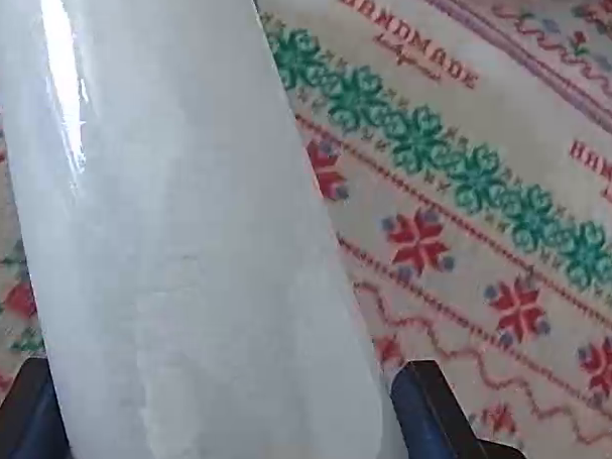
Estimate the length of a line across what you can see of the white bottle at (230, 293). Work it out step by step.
Physical span: about 3.7 cm
Opposite edges: (48, 353), (339, 258)
Span in the image = sqrt((339 - 48)^2 + (353 - 258)^2) = 306 px
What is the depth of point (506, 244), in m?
0.17
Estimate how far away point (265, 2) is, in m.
0.18
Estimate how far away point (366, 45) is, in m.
0.18
